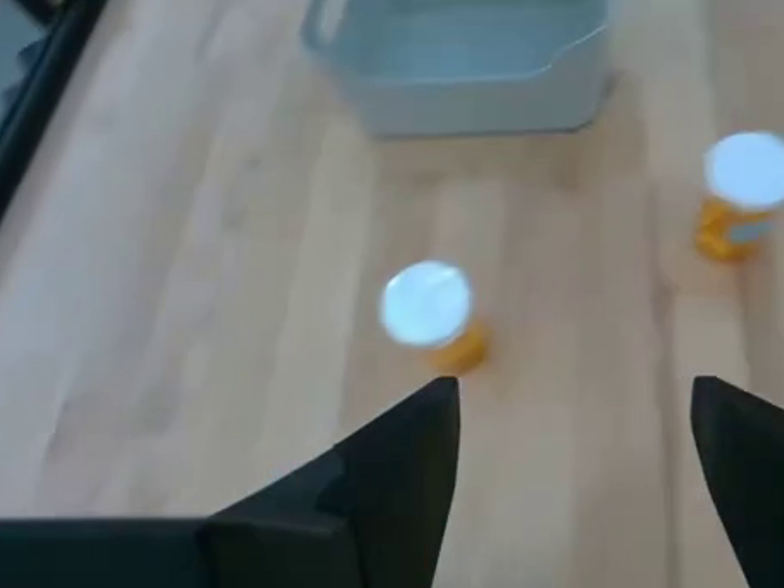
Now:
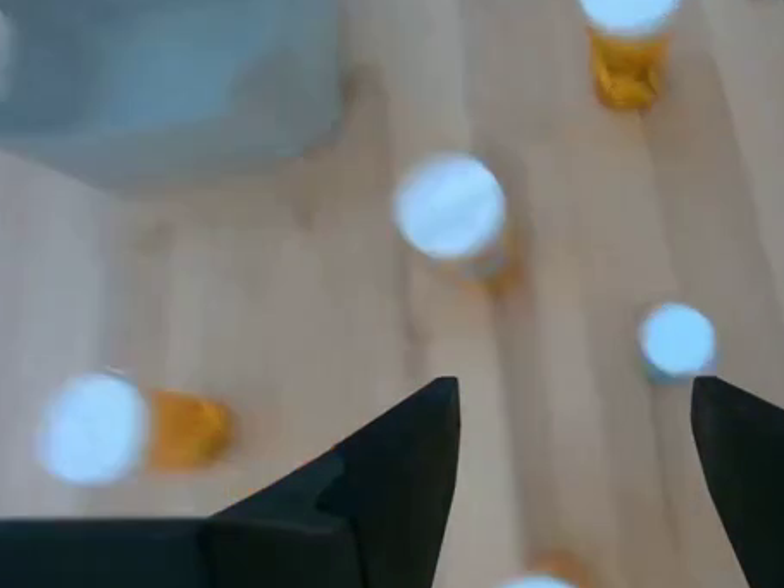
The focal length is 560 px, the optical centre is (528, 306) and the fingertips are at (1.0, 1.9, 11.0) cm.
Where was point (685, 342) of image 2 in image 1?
out of view
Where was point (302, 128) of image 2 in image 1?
[579, 108]
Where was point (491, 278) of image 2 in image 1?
[747, 246]
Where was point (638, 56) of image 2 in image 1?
out of view
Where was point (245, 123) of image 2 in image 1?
[543, 94]
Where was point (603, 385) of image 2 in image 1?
out of view
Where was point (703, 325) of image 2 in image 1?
out of view
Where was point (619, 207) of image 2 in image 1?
out of view
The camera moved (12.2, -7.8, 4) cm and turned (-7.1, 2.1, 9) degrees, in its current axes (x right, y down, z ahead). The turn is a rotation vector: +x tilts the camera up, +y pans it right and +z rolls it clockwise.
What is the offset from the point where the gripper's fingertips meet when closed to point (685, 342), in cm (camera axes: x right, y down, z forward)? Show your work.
Same point in image 1: out of view, so can't triangulate
Depth ≈ 20.9 cm
Right of the camera = (x - centre x) * depth / focal length = (685 - 528) * 20.9 / 560 = 5.9 cm
Down from the camera = (y - centre y) * depth / focal length = (342 - 306) * 20.9 / 560 = 1.3 cm
From the fingertips = (right, down, depth) - fingertips = (5.9, 1.3, 20.9) - (1.0, 1.9, 11.0) = (4.9, -0.6, 9.9) cm
Is that point where the fingertips would close? no
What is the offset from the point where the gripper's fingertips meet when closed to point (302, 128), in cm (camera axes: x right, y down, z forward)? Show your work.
Same point in image 1: (579, 108)
Lens distortion: small
Corrected for the turn = (579, 108) rotated by (7.1, -2.1, -9) degrees = (522, 22)
Parallax in x = 522 - 302 = 220 px
Pixels from centre = 522 - 528 = -6 px
Depth = (focal length * move right - pixels from centre * move ahead) / parallax = (560 * 12.2 - (-6) * 4) / 220 = (6832 - (-24)) / 220 = 6856 / 220 = 31.2 cm
Right of the camera = (x - centre x) * depth / focal length = (302 - 528) * 31.2 / 560 = -12.6 cm
Down from the camera = (y - centre y) * depth / focal length = (128 - 306) * 31.2 / 560 = -9.9 cm
From the fingertips = (right, down, depth) - fingertips = (-12.6, -9.9, 31.2) - (1.0, 1.9, 11.0) = (-13.6, -11.8, 20.2) cm
Is that point where the fingertips would close? no
